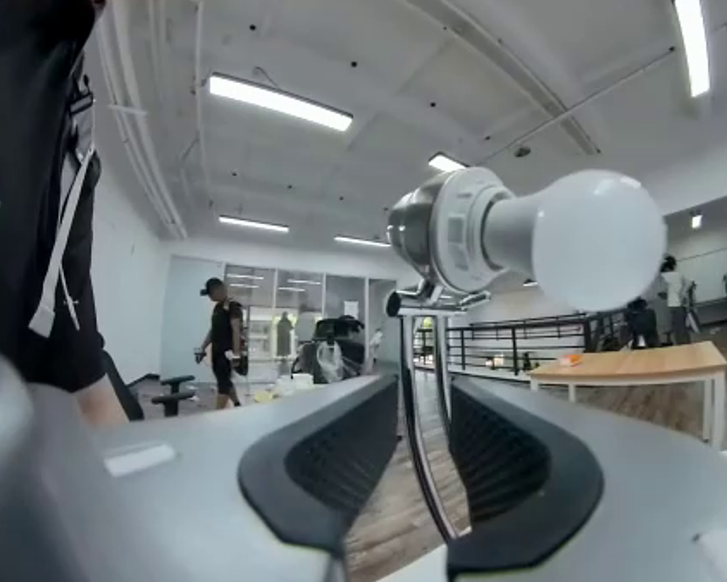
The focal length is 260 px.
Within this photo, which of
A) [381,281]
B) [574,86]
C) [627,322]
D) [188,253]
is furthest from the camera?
[381,281]

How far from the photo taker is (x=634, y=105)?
142.3 centimetres

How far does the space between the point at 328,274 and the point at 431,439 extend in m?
4.323

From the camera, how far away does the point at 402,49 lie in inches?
68.83

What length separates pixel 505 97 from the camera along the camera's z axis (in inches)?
81.52

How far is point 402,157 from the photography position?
3.549m

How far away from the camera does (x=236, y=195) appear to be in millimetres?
4899

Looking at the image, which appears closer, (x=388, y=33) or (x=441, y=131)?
(x=388, y=33)

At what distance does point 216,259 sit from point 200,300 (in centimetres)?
84.6

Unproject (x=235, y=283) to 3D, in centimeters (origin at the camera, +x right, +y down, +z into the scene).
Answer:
(-260.4, -10.8, 524.2)

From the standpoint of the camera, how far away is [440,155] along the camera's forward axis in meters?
2.264

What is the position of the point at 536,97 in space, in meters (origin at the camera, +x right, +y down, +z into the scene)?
(1.694, -1.984, 1.798)

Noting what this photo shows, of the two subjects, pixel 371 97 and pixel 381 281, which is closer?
pixel 371 97

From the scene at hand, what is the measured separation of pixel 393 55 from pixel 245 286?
15.814 feet

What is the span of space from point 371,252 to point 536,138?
14.307 feet

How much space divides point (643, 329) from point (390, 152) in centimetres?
433.6

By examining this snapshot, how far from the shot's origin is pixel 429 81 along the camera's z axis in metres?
2.092

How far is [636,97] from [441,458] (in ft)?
13.740

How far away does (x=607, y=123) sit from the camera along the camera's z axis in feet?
6.000

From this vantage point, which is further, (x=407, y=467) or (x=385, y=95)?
(x=385, y=95)

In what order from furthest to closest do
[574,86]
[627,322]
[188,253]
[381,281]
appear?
[381,281], [188,253], [627,322], [574,86]

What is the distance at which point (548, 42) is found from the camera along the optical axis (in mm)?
1216

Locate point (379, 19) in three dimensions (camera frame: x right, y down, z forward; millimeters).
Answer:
(-7, -2217, 1480)
